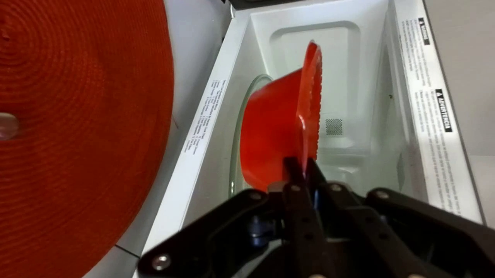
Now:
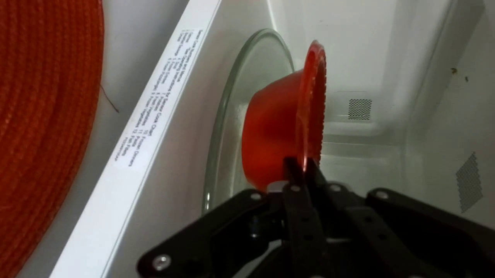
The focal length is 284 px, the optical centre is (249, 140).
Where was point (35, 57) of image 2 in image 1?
[150, 100]
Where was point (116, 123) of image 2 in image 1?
[177, 134]
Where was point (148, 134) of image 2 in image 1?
[201, 138]
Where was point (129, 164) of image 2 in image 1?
[193, 153]
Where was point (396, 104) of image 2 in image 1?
[360, 121]
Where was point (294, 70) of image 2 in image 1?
hidden
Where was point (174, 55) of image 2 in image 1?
[210, 95]
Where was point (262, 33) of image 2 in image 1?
[260, 77]
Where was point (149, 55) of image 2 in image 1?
[192, 94]
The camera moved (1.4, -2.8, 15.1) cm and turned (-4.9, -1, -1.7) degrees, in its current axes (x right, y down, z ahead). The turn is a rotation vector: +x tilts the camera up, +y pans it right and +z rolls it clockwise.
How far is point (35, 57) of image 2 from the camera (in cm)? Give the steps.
Match in image 1: (150, 100)
Lens distortion: small
Without the rotation = (150, 100) rotated by (4.9, 1, 1.7) degrees = (156, 72)
Shift in x = 156 − 35 = 121 px
Pixels from centre = 156 − 249 = -93 px
Depth = (focal length × move right − pixels from centre × move ahead) ÷ shift = (284 × 1.4 − (-93) × 15.1) ÷ 121 = (397.6 − (-1404.3)) ÷ 121 = 1801.9 ÷ 121 = 14.9 cm
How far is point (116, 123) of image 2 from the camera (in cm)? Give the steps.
Match in image 1: (177, 134)
Lens distortion: small
Without the rotation = (177, 134) rotated by (4.9, 1, 1.7) degrees = (182, 108)
Shift in x = 182 − 116 = 66 px
Pixels from centre = 182 − 249 = -67 px
Depth = (focal length × move right − pixels from centre × move ahead) ÷ shift = (284 × 1.4 − (-67) × 15.1) ÷ 66 = (397.6 − (-1011.7)) ÷ 66 = 1409.3 ÷ 66 = 21.4 cm
